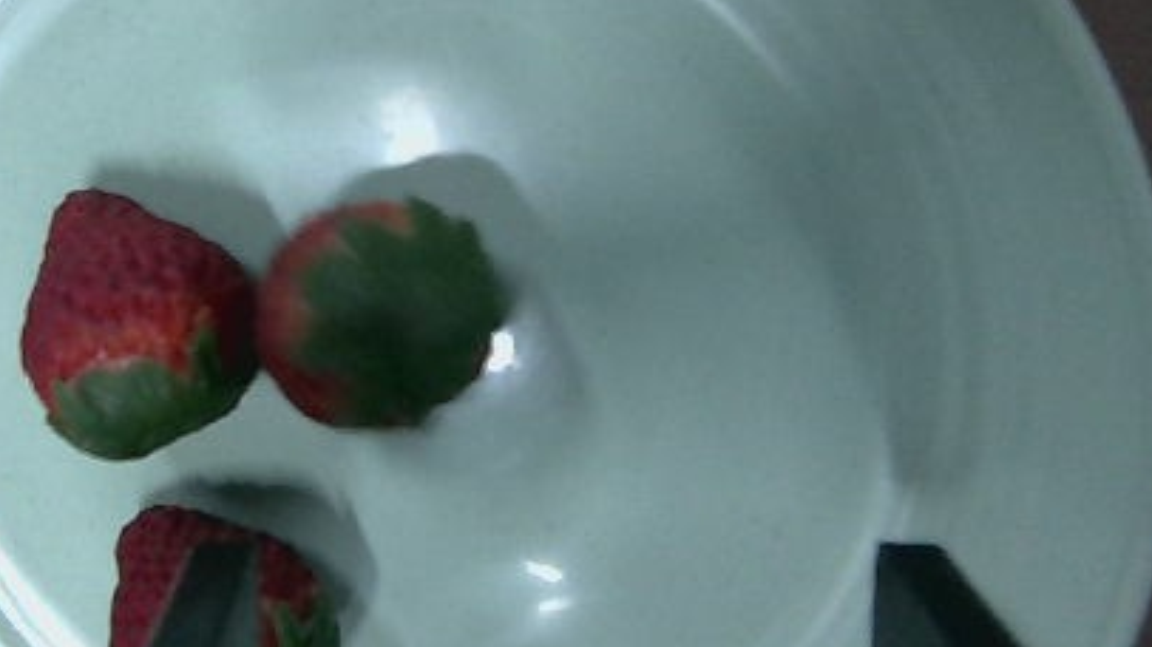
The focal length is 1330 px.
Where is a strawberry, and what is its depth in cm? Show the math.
Position in the image: (137, 327)
Opposite edges: (107, 455), (173, 223)
Size in pixels = sqrt((173 - 107)^2 + (455 - 223)^2) = 241 px
True size: about 3.4 cm
Distance = focal length * true size / size in pixels = 1330 * 3.4 / 241 = 18.8 cm
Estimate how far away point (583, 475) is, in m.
0.20
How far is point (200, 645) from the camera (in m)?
0.12
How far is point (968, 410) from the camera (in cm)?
18.5
